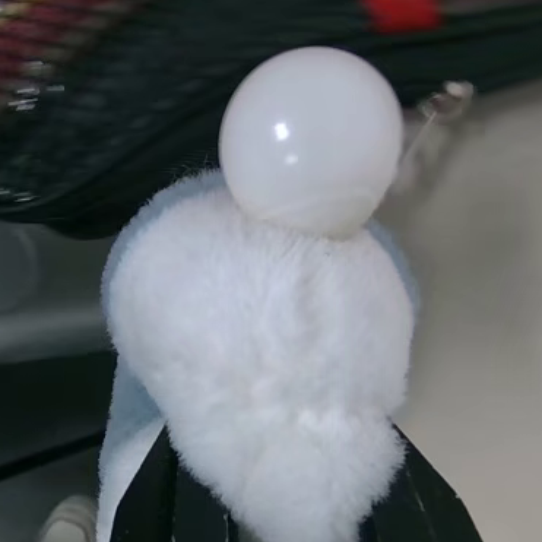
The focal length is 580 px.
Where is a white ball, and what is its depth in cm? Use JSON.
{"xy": [313, 120], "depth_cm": 6.3}
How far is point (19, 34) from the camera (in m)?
0.151
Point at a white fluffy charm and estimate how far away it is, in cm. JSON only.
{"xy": [260, 306], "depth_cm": 6.5}
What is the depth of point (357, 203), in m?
0.067
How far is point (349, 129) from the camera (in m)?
0.064
